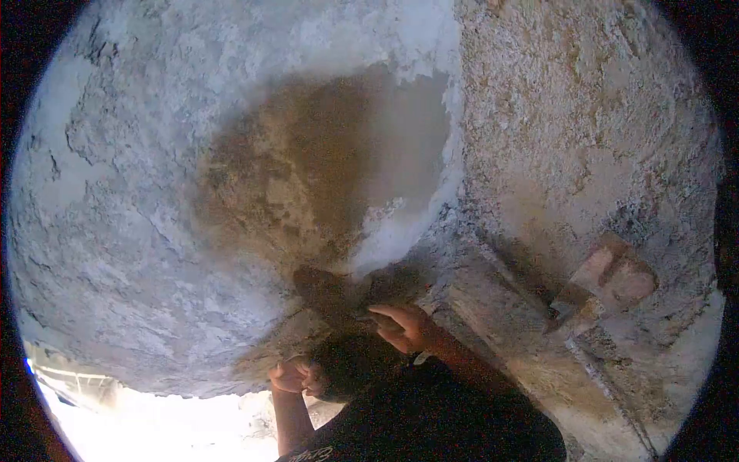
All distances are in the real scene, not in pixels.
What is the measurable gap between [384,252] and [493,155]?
0.963 feet

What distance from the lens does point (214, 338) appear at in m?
0.29

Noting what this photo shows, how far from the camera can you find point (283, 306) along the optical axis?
371 millimetres

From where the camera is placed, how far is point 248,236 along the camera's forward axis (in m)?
0.24

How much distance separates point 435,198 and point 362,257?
19.2 cm

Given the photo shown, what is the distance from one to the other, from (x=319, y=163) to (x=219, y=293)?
0.21 metres

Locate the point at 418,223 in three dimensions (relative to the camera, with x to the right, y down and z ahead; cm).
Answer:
(10.8, -2.7, 52.3)

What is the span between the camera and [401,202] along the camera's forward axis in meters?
0.40

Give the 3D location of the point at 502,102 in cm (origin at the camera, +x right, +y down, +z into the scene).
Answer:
(18.9, -19.0, 25.9)

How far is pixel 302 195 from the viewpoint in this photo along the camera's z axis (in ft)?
0.86

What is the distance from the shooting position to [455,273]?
3.078ft

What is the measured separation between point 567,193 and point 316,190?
0.36 meters

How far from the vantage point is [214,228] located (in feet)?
0.68

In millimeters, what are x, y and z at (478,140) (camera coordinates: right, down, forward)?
(186, -162, 349)

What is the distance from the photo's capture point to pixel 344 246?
383 mm

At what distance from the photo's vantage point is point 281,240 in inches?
11.16
